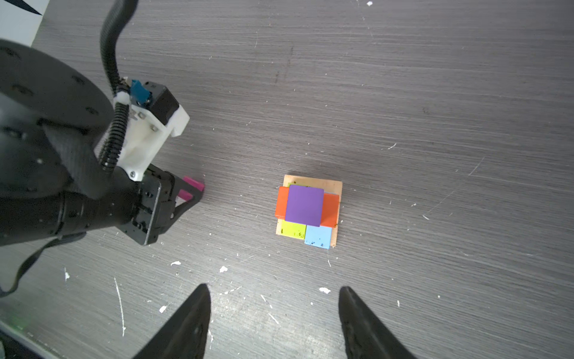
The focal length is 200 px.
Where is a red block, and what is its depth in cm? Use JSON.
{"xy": [330, 211], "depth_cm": 19.1}
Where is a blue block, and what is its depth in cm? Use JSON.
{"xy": [318, 237], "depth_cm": 23.1}
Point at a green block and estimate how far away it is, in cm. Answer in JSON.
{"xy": [293, 231], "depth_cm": 23.8}
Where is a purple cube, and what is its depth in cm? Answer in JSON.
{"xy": [303, 205], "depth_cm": 16.8}
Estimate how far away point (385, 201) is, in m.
0.248
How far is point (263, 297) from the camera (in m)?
0.262
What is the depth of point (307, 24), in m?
0.315
